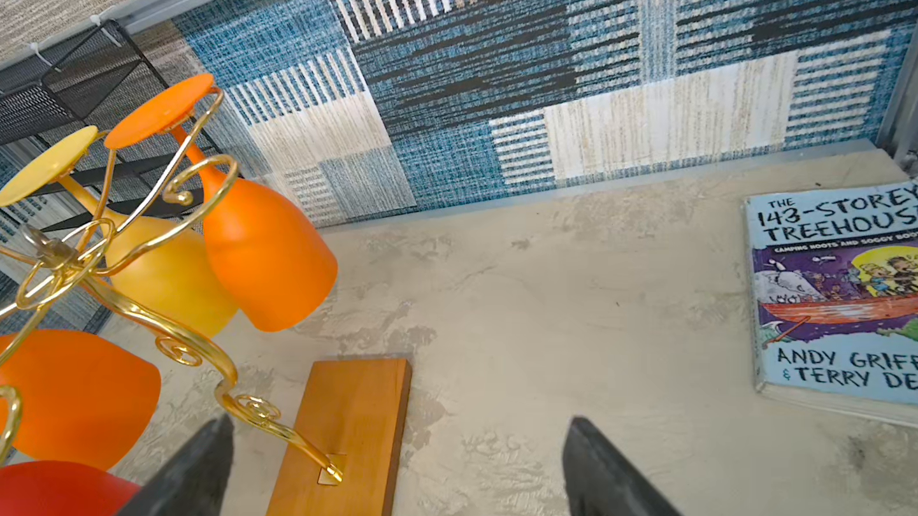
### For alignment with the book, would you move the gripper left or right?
Should be right.

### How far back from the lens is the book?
Roughly 315 mm from the viewpoint.

